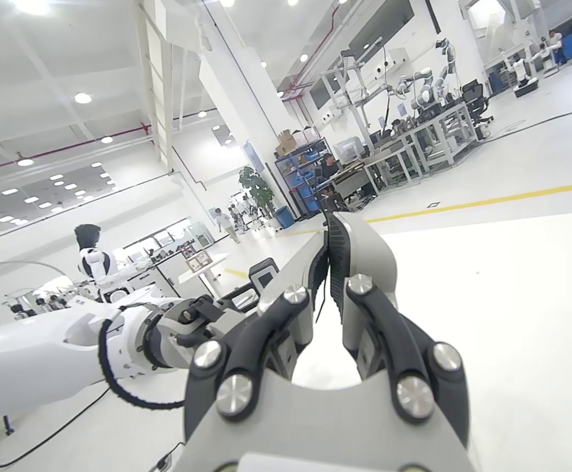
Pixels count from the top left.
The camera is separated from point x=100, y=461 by 71.8 in.
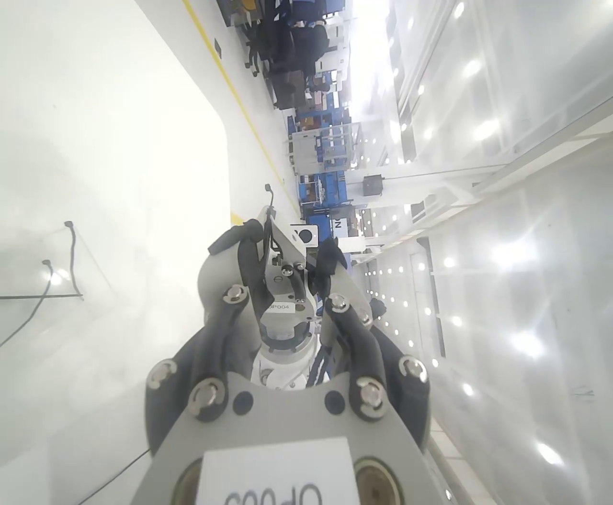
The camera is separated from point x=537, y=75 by 129.4 in.
